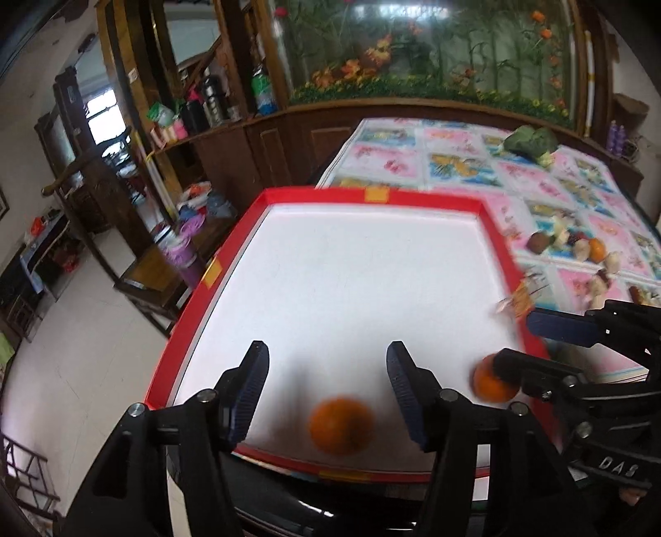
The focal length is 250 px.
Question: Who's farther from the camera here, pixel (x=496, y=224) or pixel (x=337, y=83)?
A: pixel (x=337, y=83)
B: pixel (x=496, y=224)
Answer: A

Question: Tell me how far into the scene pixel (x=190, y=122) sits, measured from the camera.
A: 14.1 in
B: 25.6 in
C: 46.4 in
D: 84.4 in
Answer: C

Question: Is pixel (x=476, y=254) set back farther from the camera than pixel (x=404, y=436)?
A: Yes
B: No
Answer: A

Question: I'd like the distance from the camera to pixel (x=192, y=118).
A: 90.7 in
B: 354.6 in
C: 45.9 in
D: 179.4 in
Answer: C

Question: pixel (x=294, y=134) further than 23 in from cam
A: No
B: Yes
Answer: B

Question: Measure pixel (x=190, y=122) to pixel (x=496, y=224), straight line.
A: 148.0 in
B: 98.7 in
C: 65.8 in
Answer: C

